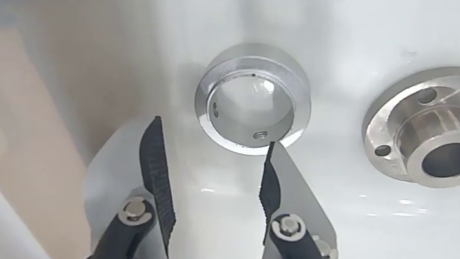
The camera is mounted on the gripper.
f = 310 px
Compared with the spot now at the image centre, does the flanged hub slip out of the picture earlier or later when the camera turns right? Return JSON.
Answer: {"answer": "later"}
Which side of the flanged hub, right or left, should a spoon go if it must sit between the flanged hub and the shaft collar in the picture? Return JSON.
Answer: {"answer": "left"}
